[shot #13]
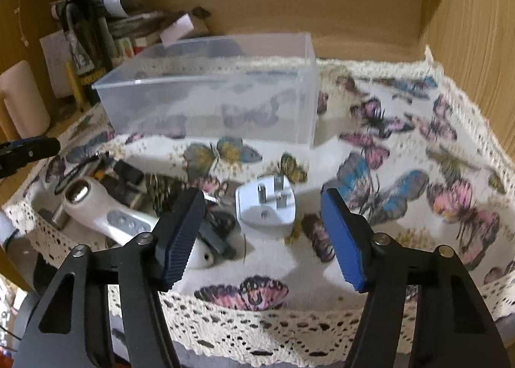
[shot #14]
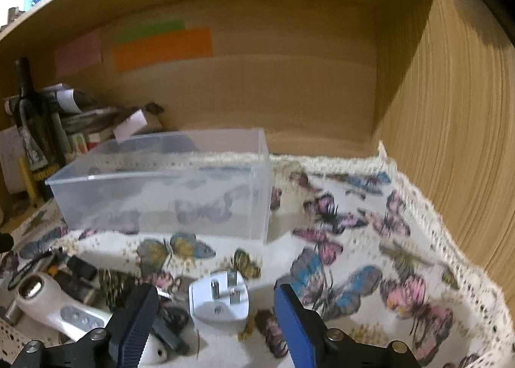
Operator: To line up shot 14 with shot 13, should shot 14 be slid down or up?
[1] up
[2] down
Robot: [1]
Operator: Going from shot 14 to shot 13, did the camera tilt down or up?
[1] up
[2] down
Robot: [2]
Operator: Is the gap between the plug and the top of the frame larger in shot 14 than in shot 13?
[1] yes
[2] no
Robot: [1]
